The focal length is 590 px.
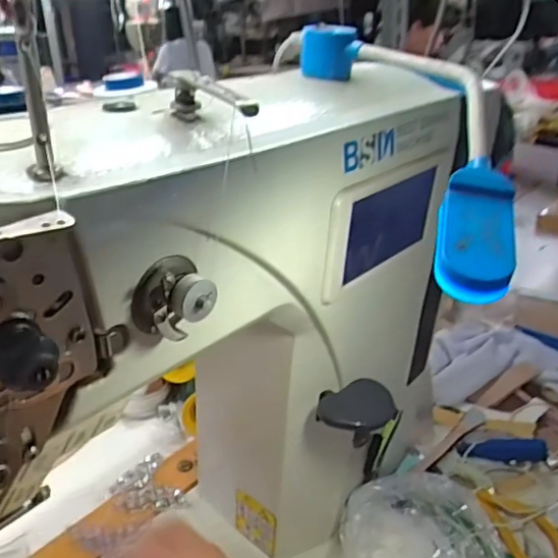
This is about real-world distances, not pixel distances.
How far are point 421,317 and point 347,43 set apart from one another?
0.25 m

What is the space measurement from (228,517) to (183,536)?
0.15m

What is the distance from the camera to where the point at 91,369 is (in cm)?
26.7

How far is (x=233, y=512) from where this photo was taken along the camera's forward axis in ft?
1.83

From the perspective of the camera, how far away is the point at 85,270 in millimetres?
245

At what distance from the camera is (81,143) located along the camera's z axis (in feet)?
0.88

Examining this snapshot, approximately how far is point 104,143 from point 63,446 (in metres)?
0.15

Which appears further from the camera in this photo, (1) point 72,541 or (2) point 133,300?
(1) point 72,541

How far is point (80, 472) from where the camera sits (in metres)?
0.68

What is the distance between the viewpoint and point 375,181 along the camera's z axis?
377 mm

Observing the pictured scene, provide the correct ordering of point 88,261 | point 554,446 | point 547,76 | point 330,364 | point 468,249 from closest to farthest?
point 468,249
point 88,261
point 330,364
point 554,446
point 547,76

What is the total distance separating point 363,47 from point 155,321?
242 mm

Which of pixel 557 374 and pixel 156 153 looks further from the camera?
pixel 557 374

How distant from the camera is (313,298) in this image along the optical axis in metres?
0.38

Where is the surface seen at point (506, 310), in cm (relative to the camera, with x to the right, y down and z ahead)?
(34.8, 4.7, 90.0)

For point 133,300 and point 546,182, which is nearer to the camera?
point 133,300

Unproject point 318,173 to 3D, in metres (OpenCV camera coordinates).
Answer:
(0.023, -0.061, 0.340)

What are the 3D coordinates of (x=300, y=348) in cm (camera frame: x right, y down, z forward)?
(1.6, 5.0, 42.2)

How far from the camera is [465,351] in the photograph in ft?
2.51

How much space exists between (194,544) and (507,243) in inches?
12.60

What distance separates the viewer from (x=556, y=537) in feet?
1.79

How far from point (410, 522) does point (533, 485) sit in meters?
0.15

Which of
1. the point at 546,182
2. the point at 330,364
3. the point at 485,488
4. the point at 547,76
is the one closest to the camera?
the point at 330,364
